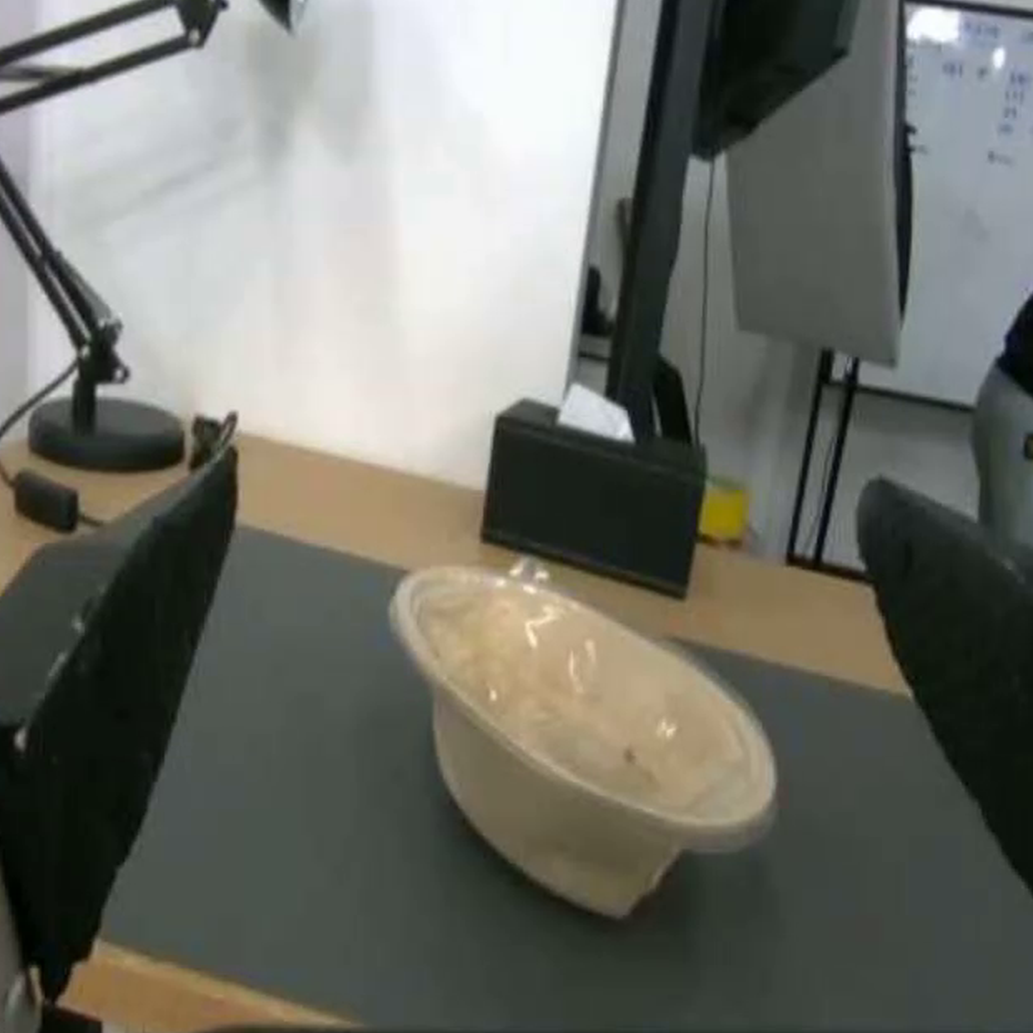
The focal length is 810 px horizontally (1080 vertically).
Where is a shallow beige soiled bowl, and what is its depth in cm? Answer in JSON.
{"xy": [583, 734], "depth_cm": 43.9}
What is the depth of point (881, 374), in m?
2.79
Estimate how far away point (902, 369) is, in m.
2.75
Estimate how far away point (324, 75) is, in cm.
89.2
